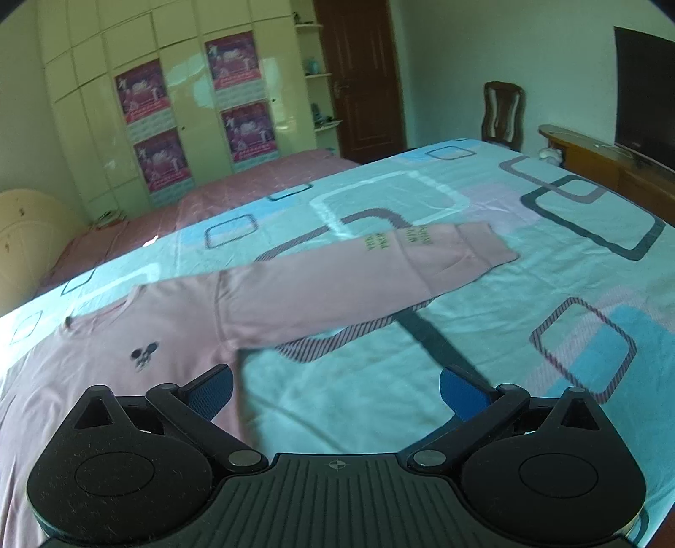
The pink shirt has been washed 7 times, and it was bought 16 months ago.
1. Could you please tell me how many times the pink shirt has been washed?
7 times
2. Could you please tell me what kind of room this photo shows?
It shows a bedroom with a large bed in the foreground.
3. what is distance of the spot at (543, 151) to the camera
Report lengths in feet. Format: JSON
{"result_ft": 5.2}
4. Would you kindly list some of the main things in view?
A bed, a long-sleeved shirt, a chair, a television, posters, cabinets and a door.
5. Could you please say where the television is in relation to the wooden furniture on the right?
The television is on top of the low wooden cabinet.
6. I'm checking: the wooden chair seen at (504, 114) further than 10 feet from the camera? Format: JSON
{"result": false}
